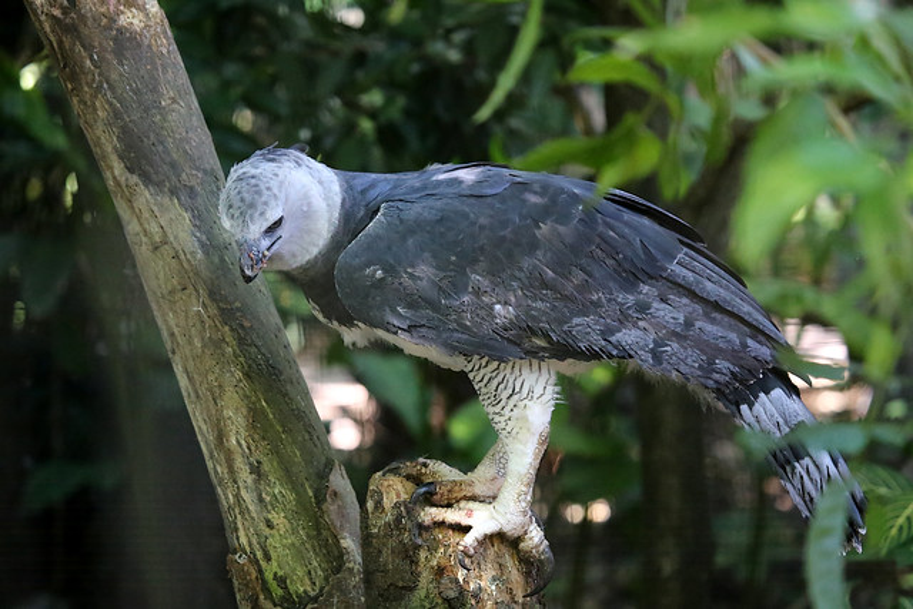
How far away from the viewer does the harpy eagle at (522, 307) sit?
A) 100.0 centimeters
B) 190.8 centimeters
B)
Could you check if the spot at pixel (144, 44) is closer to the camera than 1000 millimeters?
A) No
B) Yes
A)
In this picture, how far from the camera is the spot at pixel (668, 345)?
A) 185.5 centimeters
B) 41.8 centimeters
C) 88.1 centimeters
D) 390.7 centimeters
A)
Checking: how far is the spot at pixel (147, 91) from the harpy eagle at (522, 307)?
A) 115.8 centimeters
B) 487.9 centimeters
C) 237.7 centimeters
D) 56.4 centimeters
D)
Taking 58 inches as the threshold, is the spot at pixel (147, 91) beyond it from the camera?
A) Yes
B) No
A)
